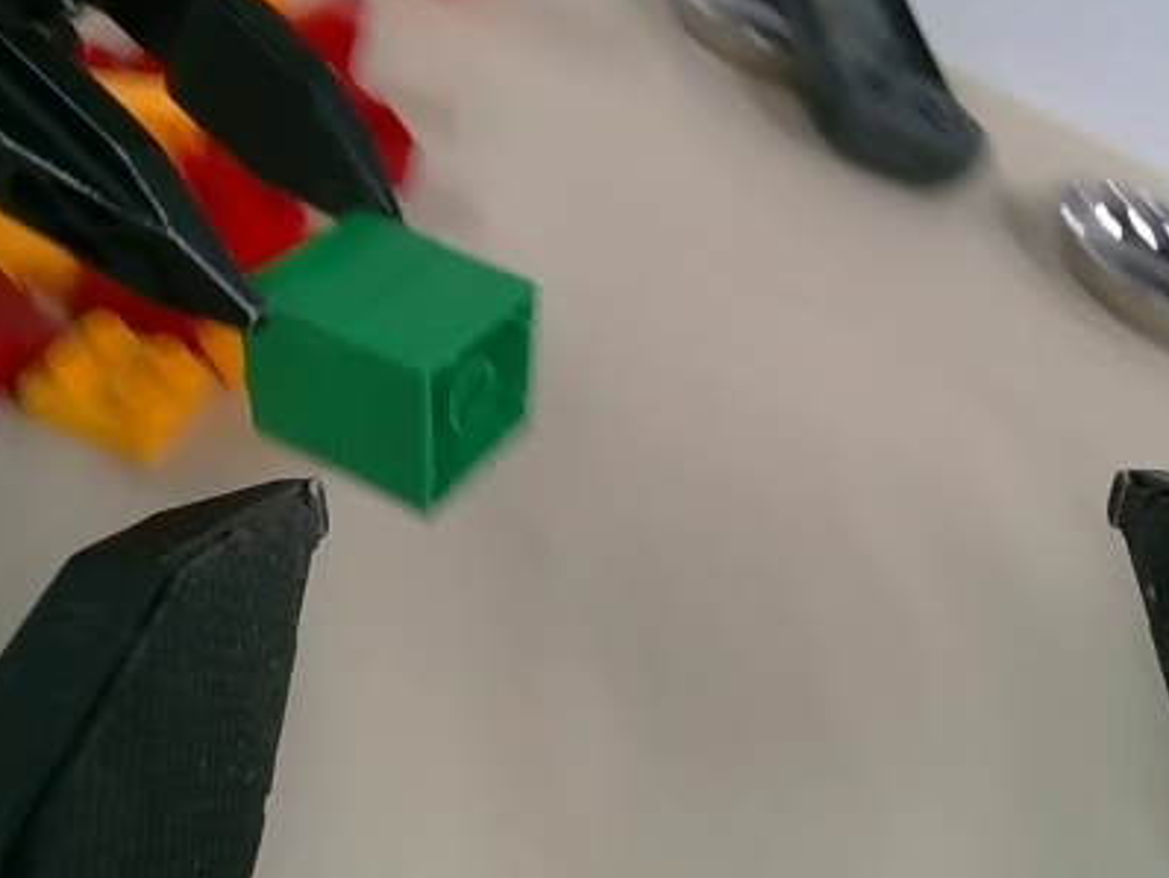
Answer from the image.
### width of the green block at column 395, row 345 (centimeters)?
5.1 centimeters.

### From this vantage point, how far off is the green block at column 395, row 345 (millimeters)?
182 millimeters.

